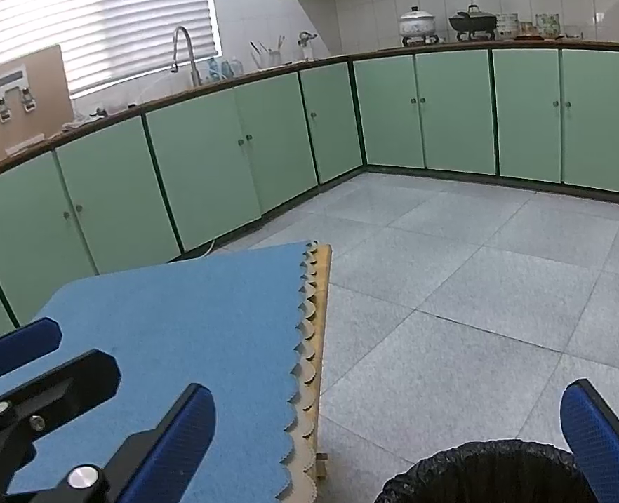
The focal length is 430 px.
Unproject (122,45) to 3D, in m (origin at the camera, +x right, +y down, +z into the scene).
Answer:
(-1.082, -1.119, 2.037)

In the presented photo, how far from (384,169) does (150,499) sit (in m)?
2.737

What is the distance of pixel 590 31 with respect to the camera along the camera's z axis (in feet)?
5.849

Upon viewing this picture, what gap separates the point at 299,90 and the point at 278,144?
332 mm

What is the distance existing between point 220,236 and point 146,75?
1039 mm

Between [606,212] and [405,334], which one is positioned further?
[606,212]

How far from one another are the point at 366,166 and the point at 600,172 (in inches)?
59.40

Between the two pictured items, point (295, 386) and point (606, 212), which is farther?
point (606, 212)

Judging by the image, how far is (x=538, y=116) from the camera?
5.850 ft

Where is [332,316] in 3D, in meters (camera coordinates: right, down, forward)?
(0.072, 0.212, 1.397)

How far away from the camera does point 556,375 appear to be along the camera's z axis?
915mm

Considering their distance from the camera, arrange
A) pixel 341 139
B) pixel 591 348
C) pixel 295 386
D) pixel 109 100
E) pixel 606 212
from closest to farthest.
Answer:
pixel 295 386
pixel 591 348
pixel 606 212
pixel 109 100
pixel 341 139

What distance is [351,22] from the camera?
9.659ft

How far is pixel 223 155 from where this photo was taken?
2.025 meters

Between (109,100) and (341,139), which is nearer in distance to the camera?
(109,100)

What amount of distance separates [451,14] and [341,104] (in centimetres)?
94.4

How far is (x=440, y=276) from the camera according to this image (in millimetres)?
1463

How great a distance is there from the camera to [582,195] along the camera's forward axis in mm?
1793

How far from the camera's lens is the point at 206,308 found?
22.65 inches

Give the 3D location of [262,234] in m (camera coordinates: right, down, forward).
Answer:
(-0.245, -0.086, 2.213)

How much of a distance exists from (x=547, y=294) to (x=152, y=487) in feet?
4.536

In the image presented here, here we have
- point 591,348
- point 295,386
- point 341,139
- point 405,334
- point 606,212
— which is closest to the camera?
point 295,386

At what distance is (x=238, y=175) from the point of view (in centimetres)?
210.1
